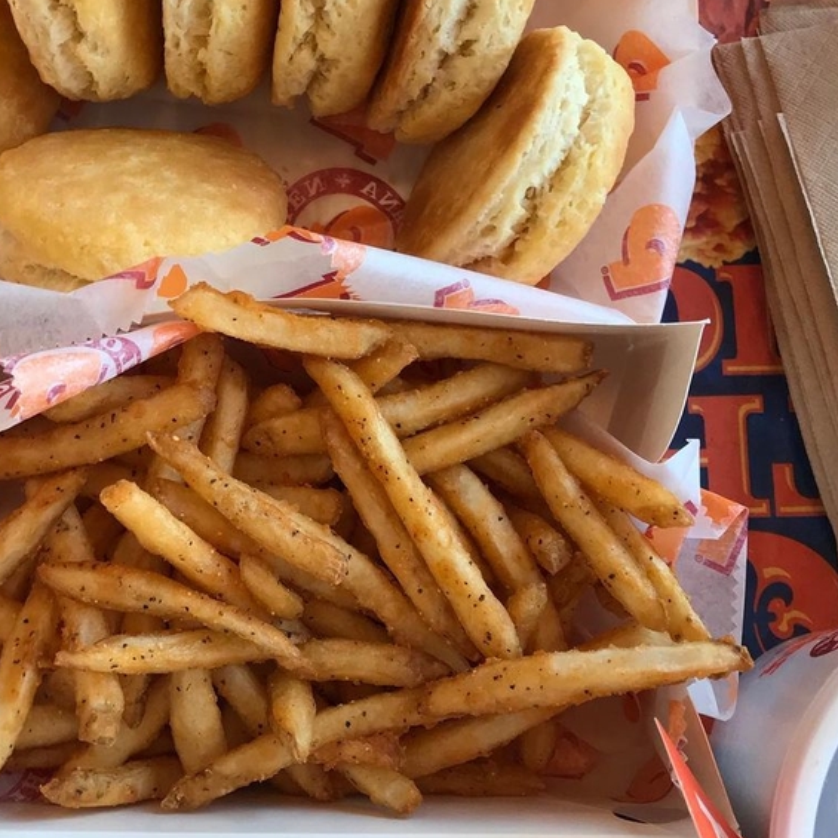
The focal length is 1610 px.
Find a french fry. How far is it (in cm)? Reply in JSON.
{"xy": [419, 512], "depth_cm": 35.9}
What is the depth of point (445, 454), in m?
0.372
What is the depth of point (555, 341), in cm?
38.4
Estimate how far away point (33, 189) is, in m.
0.392
